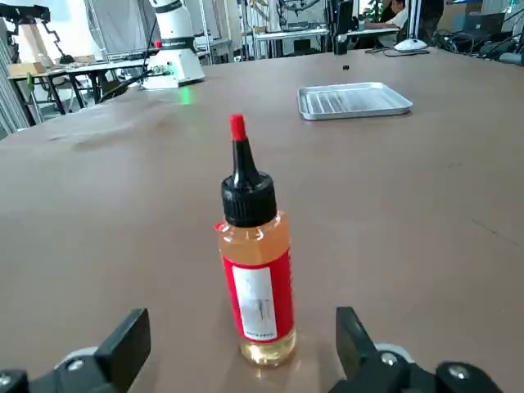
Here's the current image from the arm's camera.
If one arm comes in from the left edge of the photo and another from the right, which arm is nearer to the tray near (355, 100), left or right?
right
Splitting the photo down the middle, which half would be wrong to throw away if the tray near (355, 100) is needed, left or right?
right
